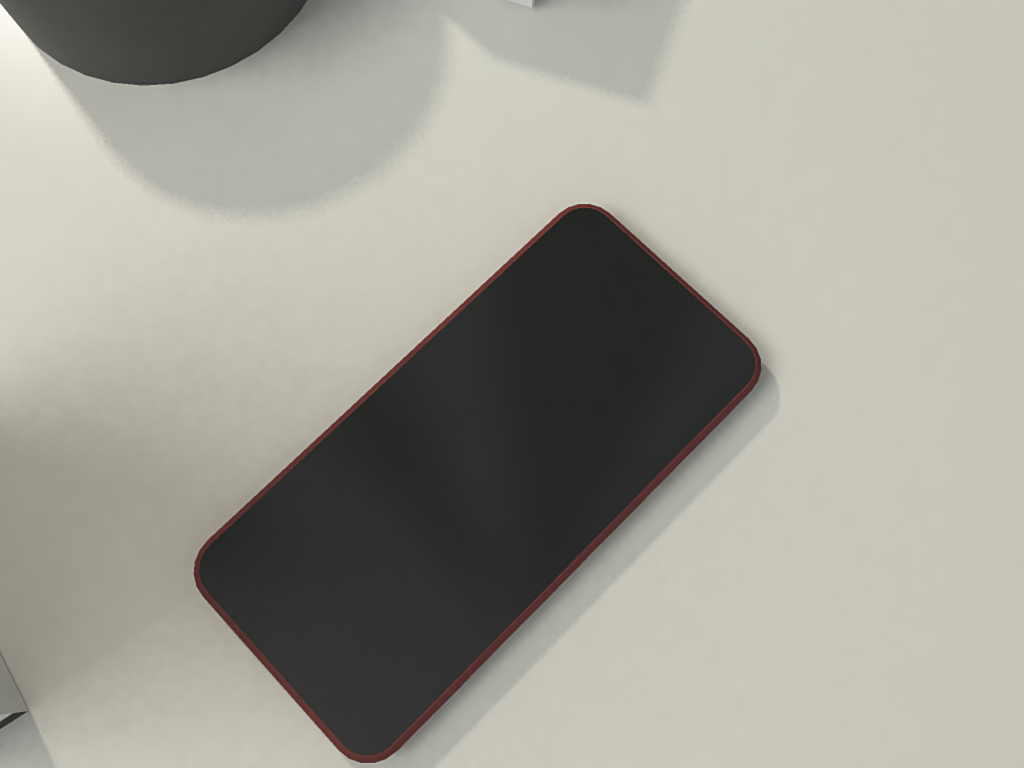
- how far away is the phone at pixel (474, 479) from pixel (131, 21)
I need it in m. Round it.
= 0.16
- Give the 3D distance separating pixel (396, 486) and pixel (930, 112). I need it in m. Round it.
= 0.20
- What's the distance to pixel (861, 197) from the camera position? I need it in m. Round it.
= 0.30
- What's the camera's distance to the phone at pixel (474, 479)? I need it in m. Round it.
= 0.27
